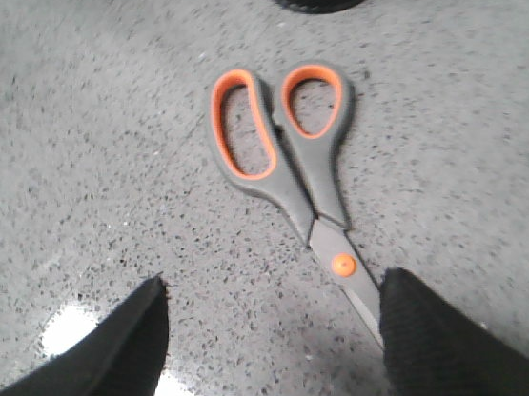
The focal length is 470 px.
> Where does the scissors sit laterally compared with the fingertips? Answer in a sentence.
That's 1.0 cm to the right.
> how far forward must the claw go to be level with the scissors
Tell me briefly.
Looks like 10.8 cm.
